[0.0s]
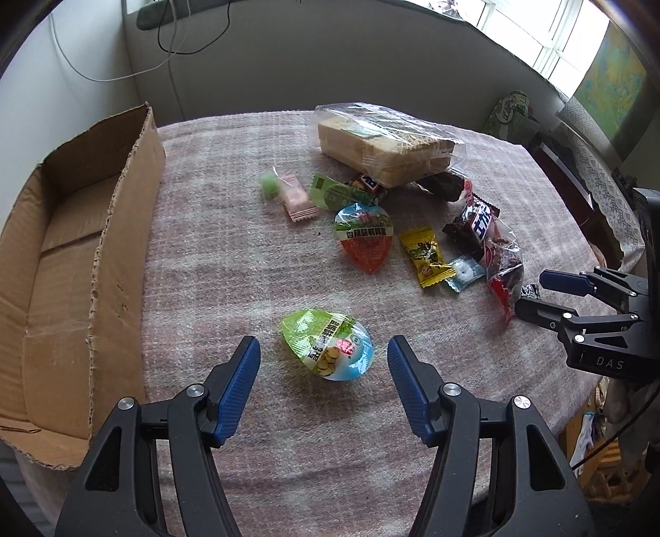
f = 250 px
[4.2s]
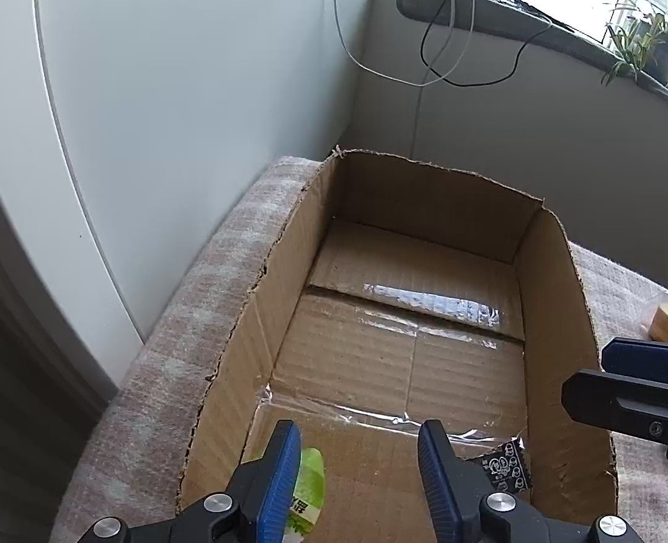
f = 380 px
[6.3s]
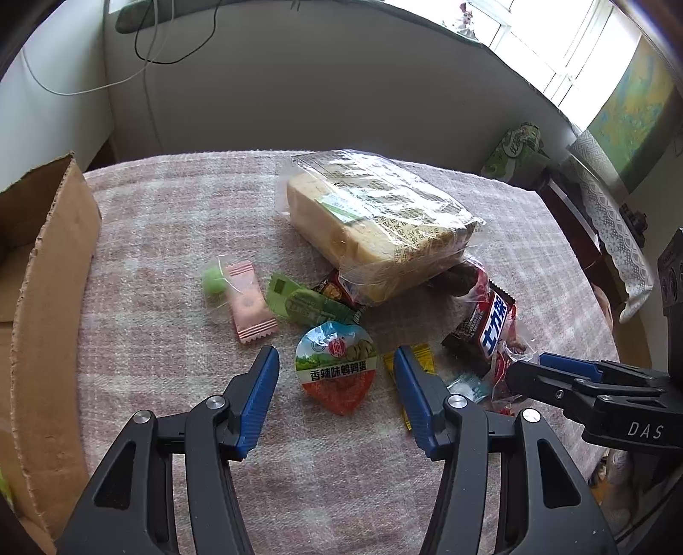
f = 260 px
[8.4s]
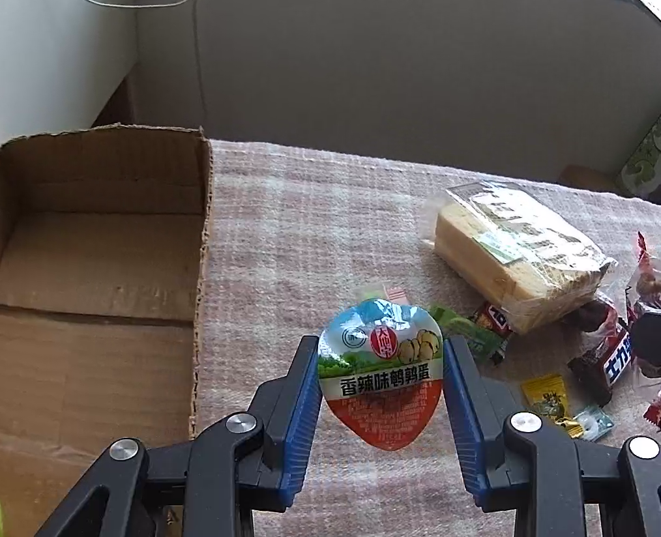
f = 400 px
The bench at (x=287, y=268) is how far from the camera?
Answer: It's roughly 24.6 cm from the lens.
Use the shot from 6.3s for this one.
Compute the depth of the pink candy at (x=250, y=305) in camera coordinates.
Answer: About 13.7 cm.
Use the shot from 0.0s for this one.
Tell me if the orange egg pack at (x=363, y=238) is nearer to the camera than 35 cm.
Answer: Yes
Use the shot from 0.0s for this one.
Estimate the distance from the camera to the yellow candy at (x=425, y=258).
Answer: Depth: 17.0 cm.
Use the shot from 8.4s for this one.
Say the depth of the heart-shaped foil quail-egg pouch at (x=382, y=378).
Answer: It's about 11.2 cm away.
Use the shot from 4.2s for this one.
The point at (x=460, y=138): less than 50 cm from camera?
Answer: No
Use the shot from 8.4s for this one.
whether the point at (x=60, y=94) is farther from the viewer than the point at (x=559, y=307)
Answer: Yes
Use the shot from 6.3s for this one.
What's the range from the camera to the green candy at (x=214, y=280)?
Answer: The camera is 13.1 cm from the green candy at (x=214, y=280).
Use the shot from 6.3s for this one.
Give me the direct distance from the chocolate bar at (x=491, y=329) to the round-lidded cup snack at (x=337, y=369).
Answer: Around 10.7 cm, point to point.
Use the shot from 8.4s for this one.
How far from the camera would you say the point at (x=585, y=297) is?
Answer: Approximately 21.0 cm.
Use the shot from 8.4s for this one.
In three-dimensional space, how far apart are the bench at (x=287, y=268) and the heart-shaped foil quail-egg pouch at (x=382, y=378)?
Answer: About 14.4 cm, straight-line.
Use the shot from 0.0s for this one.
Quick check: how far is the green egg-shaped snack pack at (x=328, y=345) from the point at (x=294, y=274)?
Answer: 5.7 cm or so.
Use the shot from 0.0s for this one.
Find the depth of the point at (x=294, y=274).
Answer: Approximately 16.1 cm.
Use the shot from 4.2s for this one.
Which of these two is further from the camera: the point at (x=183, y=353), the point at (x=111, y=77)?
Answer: That would be the point at (x=183, y=353).
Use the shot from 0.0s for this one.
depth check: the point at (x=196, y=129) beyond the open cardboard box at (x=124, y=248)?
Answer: Yes
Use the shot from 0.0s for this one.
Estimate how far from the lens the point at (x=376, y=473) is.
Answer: 10.9 cm or so.
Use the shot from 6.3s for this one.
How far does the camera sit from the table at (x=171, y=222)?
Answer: Around 15.5 cm.
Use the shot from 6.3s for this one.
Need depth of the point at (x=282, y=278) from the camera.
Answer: Around 13.5 cm.
